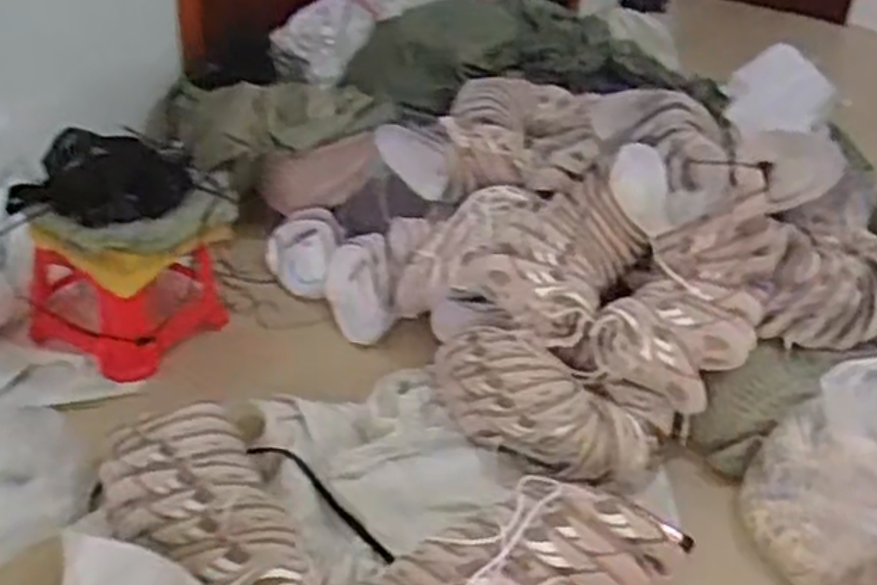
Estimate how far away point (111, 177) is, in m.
1.65
